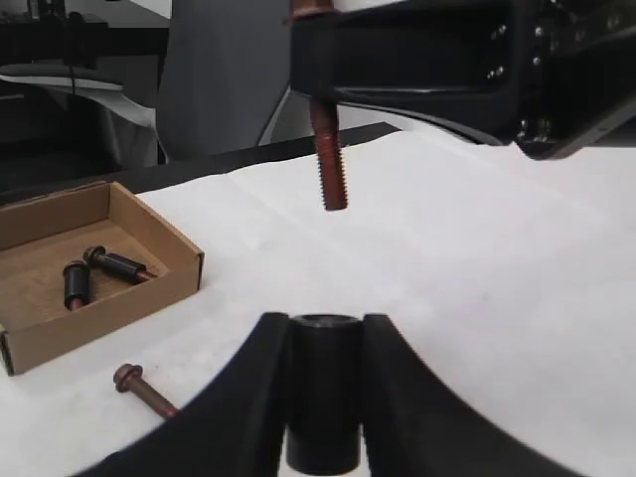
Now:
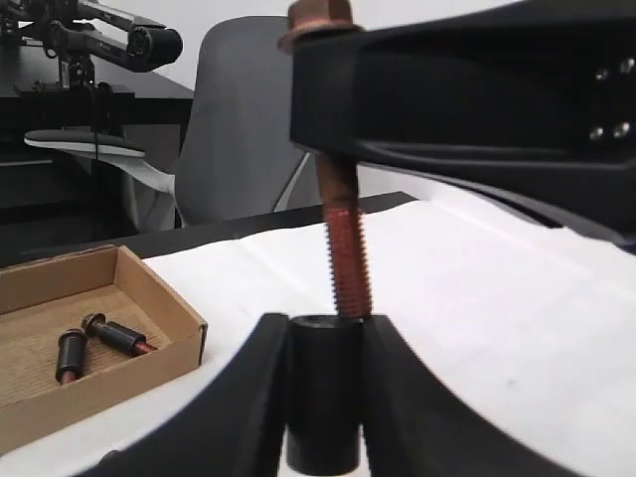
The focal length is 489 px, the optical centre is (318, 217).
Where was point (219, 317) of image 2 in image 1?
[214, 247]
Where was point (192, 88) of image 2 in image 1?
[167, 17]
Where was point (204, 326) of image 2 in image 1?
[200, 255]
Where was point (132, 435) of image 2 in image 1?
[142, 352]
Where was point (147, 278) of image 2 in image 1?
[142, 212]
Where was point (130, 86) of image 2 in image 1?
[103, 16]
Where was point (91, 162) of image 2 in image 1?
[67, 97]
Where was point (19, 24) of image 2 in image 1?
out of view
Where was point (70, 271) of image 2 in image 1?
[65, 207]
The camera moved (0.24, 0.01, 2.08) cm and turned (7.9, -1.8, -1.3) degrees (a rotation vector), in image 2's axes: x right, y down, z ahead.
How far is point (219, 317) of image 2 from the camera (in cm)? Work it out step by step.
Same point in image 1: (214, 247)
Lens distortion: small
Without the rotation = (214, 247) rotated by (-7.9, 1.8, 1.3) degrees = (227, 313)
Parallax in x = 227 - 219 = 8 px, too small to triangulate
Estimated depth ≈ 46.1 cm
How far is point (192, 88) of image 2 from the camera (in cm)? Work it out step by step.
Same point in image 1: (167, 17)
Lens distortion: small
Without the rotation = (167, 17) rotated by (-7.9, 1.8, 1.3) degrees = (194, 90)
Parallax in x = 194 - 192 = 2 px, too small to triangulate
Estimated depth ≈ 144.3 cm
